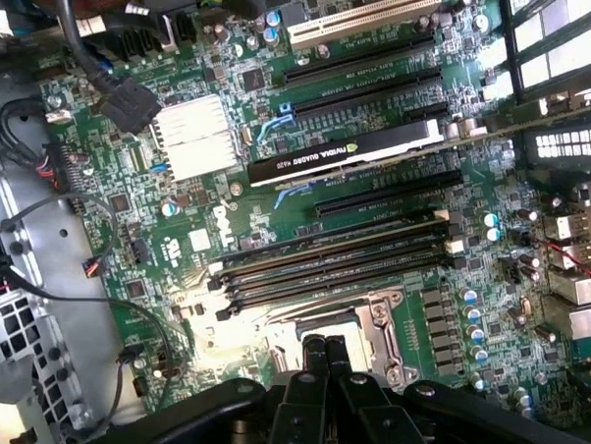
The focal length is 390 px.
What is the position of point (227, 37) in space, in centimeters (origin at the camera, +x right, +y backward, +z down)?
(-4.2, -23.7, -11.3)

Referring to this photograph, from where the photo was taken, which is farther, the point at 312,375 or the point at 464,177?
the point at 464,177

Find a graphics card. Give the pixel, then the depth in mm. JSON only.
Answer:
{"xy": [348, 153], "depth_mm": 173}

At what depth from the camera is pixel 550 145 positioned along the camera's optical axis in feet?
0.696

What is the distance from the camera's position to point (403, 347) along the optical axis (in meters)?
0.258

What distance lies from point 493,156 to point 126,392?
0.309 m

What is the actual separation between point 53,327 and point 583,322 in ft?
1.173

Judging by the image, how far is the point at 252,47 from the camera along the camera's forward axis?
23.7cm

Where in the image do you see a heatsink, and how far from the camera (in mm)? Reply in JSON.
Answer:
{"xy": [196, 138], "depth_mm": 238}

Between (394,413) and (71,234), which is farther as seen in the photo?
(71,234)

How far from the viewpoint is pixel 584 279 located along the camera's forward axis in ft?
0.719

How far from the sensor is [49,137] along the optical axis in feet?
0.838

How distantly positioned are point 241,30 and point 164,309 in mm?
188

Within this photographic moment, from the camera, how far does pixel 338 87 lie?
0.781 feet

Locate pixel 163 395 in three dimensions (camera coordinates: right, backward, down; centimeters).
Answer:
(-8.7, -24.9, 11.4)

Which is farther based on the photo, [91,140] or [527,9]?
[91,140]

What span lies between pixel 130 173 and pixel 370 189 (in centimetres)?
15.6

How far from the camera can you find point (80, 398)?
0.962ft

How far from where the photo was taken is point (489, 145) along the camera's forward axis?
0.238 m
